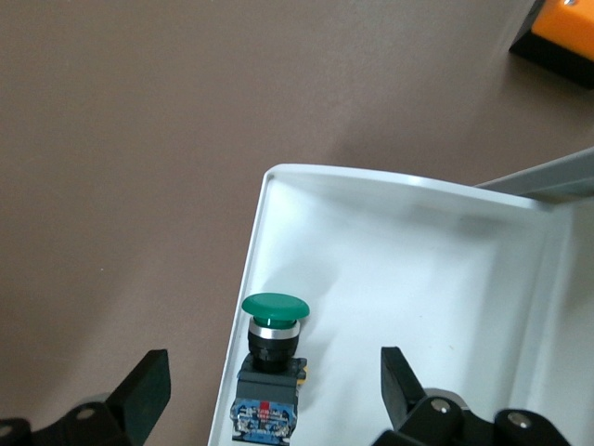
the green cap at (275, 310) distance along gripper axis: 3.0 cm
